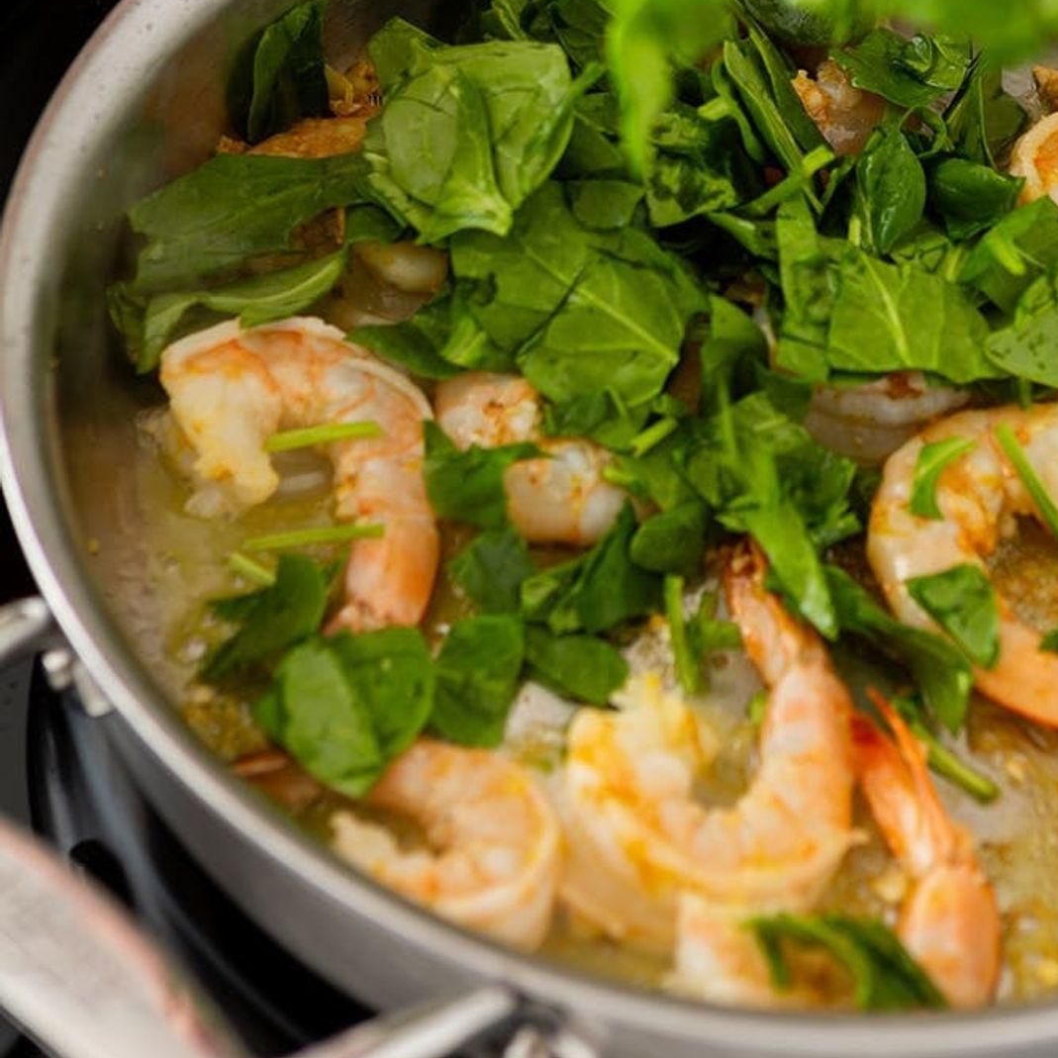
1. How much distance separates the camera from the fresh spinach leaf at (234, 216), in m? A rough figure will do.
0.73
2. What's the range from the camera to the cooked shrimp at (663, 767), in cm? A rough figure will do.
65
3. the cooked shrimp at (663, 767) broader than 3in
no
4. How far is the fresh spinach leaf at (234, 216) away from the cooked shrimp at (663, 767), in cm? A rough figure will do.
15
